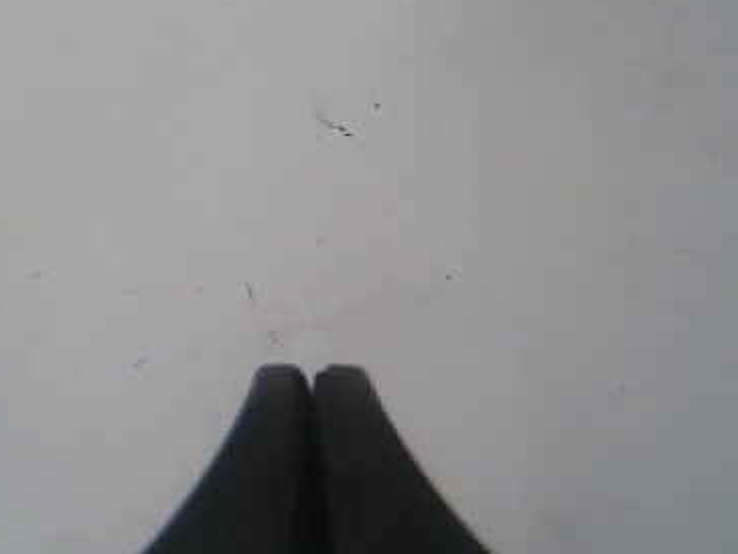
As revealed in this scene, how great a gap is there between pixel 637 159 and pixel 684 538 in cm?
12.0

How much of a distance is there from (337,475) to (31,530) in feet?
0.56

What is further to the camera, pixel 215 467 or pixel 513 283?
pixel 513 283

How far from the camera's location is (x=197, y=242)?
0.958 ft

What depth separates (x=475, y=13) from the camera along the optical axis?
357 mm

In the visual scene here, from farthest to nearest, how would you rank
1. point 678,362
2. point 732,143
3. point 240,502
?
point 732,143 > point 678,362 > point 240,502

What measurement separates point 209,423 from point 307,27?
16.2cm

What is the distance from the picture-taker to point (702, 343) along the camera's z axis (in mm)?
268

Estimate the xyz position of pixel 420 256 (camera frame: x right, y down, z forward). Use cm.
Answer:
(1.5, -0.6, 28.8)

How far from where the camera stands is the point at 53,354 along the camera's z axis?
268mm

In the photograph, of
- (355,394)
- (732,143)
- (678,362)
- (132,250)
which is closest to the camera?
(355,394)

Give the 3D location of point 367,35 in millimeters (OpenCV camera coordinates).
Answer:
(0, -86, 351)

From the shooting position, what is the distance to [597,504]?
0.790 feet

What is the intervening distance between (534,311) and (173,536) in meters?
0.20

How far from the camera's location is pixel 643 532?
0.776 ft

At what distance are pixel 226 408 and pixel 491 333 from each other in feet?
0.24

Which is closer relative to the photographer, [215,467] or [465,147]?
[215,467]

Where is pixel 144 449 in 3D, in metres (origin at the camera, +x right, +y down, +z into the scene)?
(-0.056, 0.043, 0.250)

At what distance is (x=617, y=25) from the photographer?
1.154 feet

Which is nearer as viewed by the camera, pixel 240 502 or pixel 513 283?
pixel 240 502

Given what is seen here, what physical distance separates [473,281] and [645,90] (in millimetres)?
100

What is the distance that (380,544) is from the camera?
0.08 m

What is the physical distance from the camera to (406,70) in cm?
33.9
